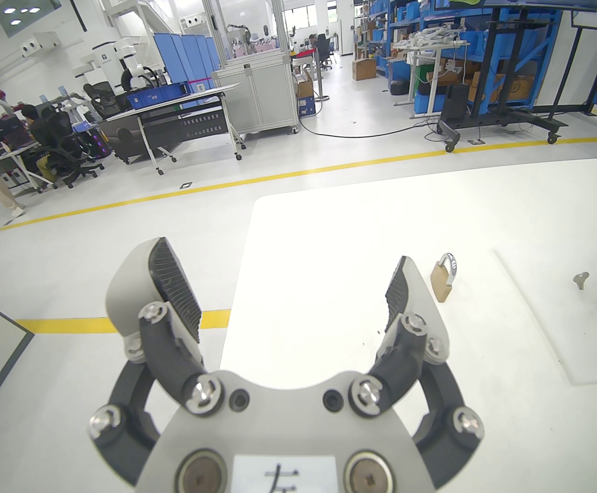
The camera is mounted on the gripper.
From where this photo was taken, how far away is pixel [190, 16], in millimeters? The depth is 4296 millimeters.
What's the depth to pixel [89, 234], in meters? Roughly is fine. About 1.93 meters.
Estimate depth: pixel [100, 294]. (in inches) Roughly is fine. The depth is 54 inches.
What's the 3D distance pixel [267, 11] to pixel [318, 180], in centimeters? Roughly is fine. Looks like 222 centimeters.
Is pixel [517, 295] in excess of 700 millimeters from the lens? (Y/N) N
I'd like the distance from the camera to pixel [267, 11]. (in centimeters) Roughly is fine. That's 239 centimeters.
